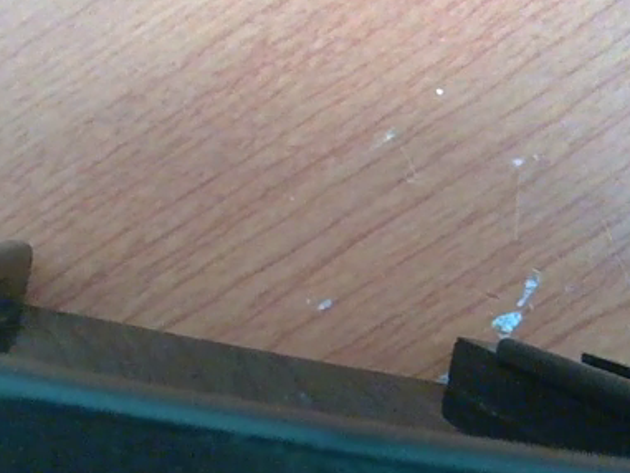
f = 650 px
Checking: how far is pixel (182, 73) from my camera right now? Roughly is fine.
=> 0.12 m
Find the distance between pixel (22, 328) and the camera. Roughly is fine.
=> 0.09 m
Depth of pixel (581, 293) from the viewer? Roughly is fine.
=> 0.14 m
